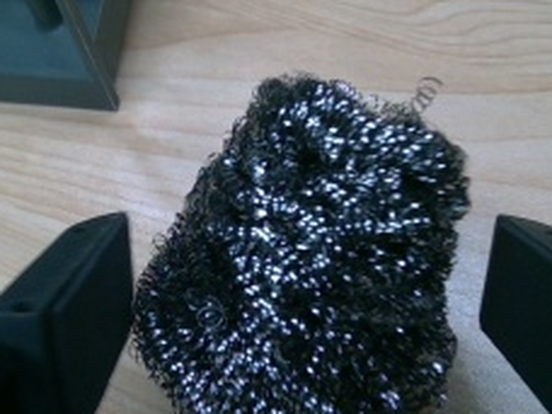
Prompt: Please determine how far apart the scourer at 303,274 and pixel 548,262 are.
Response: 3.7 cm

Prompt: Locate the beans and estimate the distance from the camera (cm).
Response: No beans in view, so I can't say.

Prompt: What's the range from the camera to pixel 76,311?
Response: 7.0 cm

